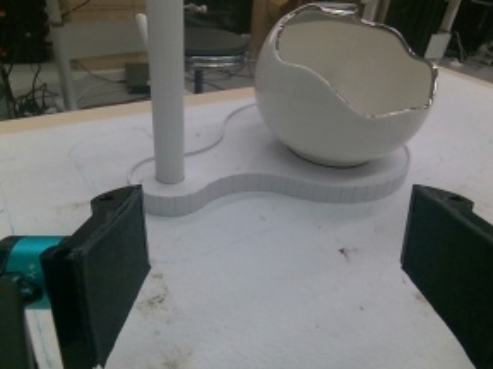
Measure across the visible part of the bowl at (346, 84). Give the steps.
Real size ~ 12.5 cm
Opposite edges: (263, 45), (416, 130)
Size in pixels = sqrt((416 - 263)**2 + (130 - 45)**2) = 175 px
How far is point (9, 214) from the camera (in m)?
0.24
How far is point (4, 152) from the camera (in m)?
0.30
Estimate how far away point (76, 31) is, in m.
1.59
